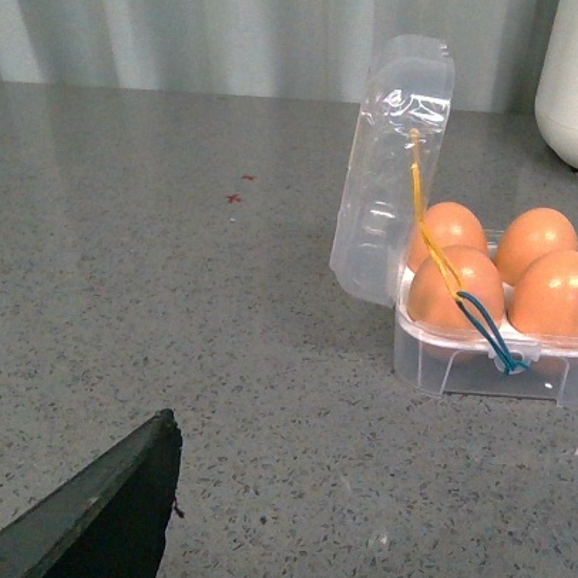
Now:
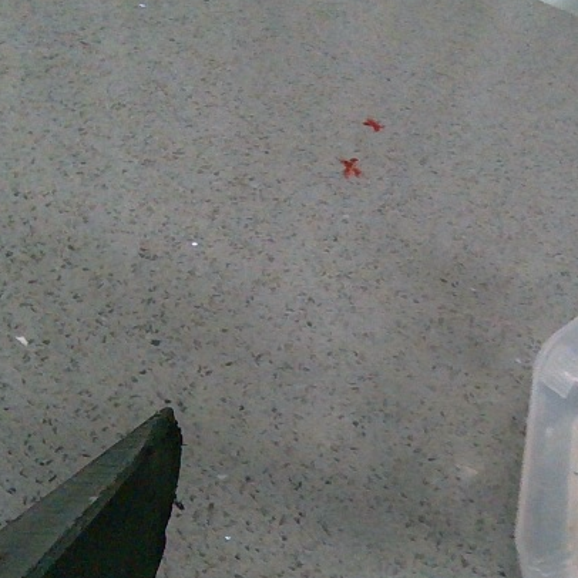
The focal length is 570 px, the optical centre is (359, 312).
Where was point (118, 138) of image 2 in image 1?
[60, 212]
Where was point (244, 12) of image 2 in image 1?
[144, 144]
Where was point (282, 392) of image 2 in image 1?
[194, 300]
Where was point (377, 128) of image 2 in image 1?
[252, 178]
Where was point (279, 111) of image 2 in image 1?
[177, 183]
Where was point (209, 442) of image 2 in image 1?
[143, 328]
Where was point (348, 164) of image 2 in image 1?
[231, 197]
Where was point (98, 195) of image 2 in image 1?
[49, 238]
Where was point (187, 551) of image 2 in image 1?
[132, 376]
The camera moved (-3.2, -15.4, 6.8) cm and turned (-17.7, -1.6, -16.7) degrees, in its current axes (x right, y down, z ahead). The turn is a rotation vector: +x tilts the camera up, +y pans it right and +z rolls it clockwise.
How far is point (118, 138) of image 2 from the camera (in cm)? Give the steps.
Match in image 1: (60, 212)
Lens distortion: small
Without the rotation = (60, 212) rotated by (17.7, 1.6, 16.7) degrees = (114, -76)
Shift in y = -76 − 138 = -214 px
Pixels from centre = -76 − 312 = -388 px
Depth = (focal length × move down − pixels from centre × move ahead) ÷ shift = (570 × (-15.4) − (-388) × 6.8) ÷ (-214) = (-8778 − (-2638.4)) ÷ (-214) = -6139.6 ÷ (-214) = 28.7 cm
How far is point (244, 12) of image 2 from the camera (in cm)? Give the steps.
Match in image 1: (144, 144)
Lens distortion: small
Without the rotation = (144, 144) rotated by (17.7, 1.6, 16.7) degrees = (221, -135)
Shift in y = -135 − 12 = -147 px
Pixels from centre = -135 − 312 = -447 px
Depth = (focal length × move down − pixels from centre × move ahead) ÷ shift = (570 × (-15.4) − (-447) × 6.8) ÷ (-147) = (-8778 − (-3039.6)) ÷ (-147) = -5738.4 ÷ (-147) = 39.0 cm
